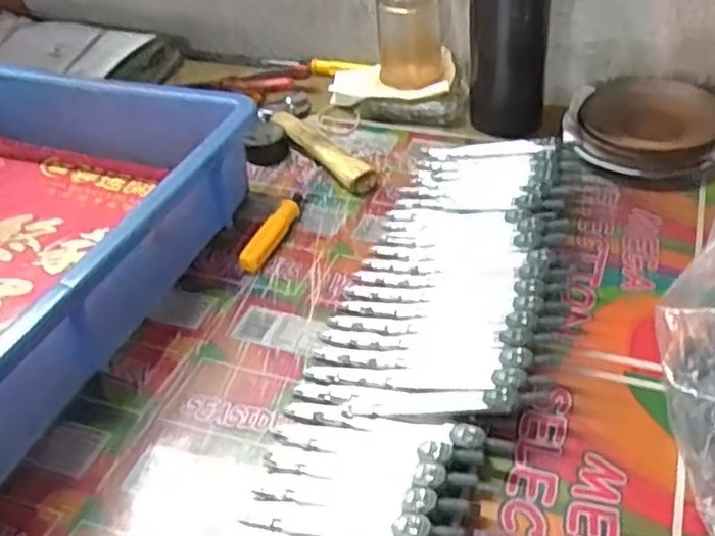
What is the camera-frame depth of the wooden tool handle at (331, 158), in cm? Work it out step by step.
Edge pixels: (270, 115), (374, 188)
Real span across the view ≈ 10.5 cm
Span in the image = √((374 - 270)² + (188 - 115)²) = 127 px
Focal length ≈ 710 px
Distance = focal length × real span / span in the image = 710 × 10.5 / 127 = 58.7 cm
